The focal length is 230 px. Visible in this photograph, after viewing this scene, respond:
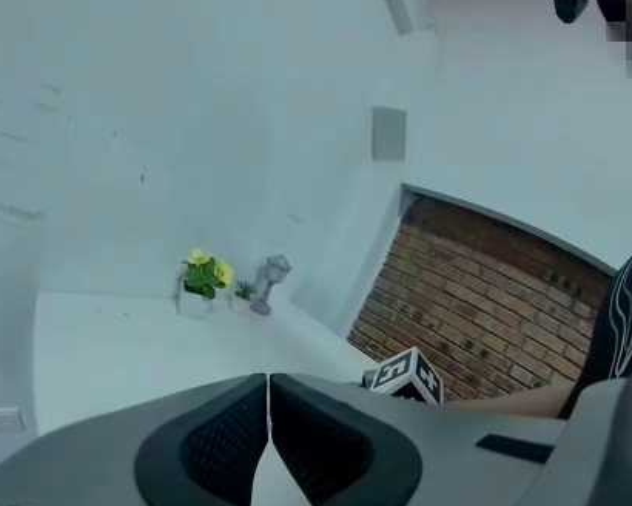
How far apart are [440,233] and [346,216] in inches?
17.30

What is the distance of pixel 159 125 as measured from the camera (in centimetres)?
33.2

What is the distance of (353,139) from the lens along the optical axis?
2.787 ft

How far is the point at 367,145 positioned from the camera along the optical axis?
0.95 metres

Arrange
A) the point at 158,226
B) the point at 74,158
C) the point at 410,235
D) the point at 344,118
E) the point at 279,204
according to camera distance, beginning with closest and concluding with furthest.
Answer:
the point at 74,158
the point at 158,226
the point at 279,204
the point at 344,118
the point at 410,235

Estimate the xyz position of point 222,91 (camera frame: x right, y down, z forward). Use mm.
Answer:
(-178, -340, 403)

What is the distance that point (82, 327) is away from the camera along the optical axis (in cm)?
24.5

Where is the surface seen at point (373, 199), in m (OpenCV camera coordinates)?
(0.247, -0.223, 0.988)

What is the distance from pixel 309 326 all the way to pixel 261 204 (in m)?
0.42

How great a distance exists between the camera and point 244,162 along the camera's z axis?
1.698ft

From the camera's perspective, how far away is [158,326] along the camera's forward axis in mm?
368

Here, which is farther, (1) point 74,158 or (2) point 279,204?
(2) point 279,204

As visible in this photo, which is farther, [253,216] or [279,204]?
[279,204]

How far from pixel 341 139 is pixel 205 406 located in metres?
0.86

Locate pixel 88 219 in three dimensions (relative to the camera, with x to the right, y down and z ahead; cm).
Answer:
(-38.9, -6.4, 28.3)

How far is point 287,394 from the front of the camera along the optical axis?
0.269ft

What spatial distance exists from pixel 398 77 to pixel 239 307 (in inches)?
41.70

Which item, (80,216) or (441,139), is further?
(441,139)

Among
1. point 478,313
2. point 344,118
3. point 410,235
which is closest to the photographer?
point 344,118

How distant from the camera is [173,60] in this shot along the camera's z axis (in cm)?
29.9

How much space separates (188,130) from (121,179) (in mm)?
164

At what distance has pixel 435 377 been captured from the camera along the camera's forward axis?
269 mm

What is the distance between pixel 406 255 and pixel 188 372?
101.6 centimetres
